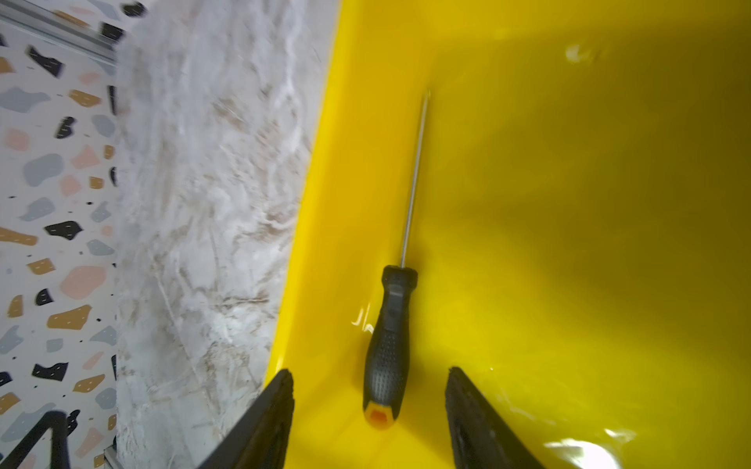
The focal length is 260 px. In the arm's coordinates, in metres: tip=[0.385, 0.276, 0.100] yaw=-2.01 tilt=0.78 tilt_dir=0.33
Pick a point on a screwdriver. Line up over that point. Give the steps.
Screwdriver: pixel (396, 292)
Spot straight below the gripper: (436, 330)
Error right in the image: about -0.015 m
Error up in the image: about 0.022 m
Image right, in the arm's axes = (cos(yaw), sin(yaw)) = (cos(-2.01), sin(-2.01)) = (-0.425, -0.905)
Image up, in the arm's axes = (-sin(yaw), cos(yaw)) = (0.905, -0.425)
Move = error right * image right + error up * image up = -0.015 * (-0.425, -0.905) + 0.022 * (0.905, -0.425) = (0.026, 0.004) m
Target = tip + move = (0.385, 0.276) + (0.026, 0.004) = (0.411, 0.280) m
Distance to move = sqrt(0.026^2 + 0.004^2) = 0.026 m
Lined up before the move (within 0.02 m)? 0.026 >= 0.02, so no
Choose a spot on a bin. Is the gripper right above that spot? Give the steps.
Bin: pixel (570, 204)
Spot straight below the gripper: (436, 330)
Error right in the image: about 0.064 m
Error up in the image: about 0.063 m
Image right, in the arm's axes = (cos(yaw), sin(yaw)) = (cos(-2.01), sin(-2.01)) = (-0.425, -0.905)
Image up, in the arm's axes = (-sin(yaw), cos(yaw)) = (0.905, -0.425)
Move = error right * image right + error up * image up = 0.064 * (-0.425, -0.905) + 0.063 * (0.905, -0.425) = (0.030, -0.085) m
Target = tip + move = (0.385, 0.276) + (0.030, -0.085) = (0.415, 0.191) m
Distance to move = sqrt(0.030^2 + (-0.085)^2) = 0.090 m
Lined up (within 0.02 m)? 0.090 >= 0.02, so no
